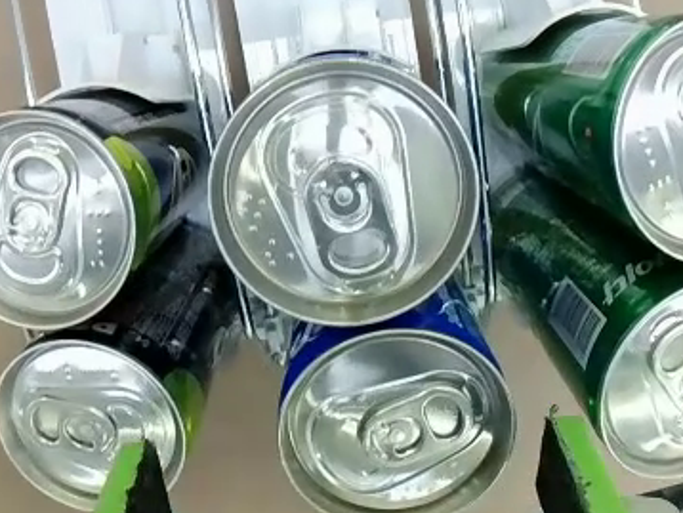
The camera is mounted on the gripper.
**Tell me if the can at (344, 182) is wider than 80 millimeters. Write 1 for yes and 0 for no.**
0

